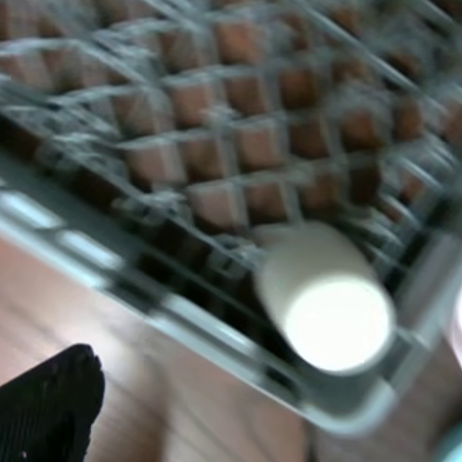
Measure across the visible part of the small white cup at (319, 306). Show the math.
Actual size: about 6.1 cm
Opposite edges: (281, 333), (372, 269)
Apparent size = sqrt((372 - 281)^2 + (333 - 269)^2) = 111 px
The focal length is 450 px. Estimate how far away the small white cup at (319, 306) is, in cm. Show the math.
Depth = focal length * actual size / apparent size = 450 * 6.1 / 111 = 24.7 cm
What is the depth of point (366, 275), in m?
0.24
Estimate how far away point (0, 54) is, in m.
0.29
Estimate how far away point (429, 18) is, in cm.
32.3
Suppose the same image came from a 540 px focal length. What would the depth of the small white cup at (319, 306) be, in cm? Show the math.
Depth = focal length * actual size / apparent size = 540 * 6.1 / 111 = 29.7 cm
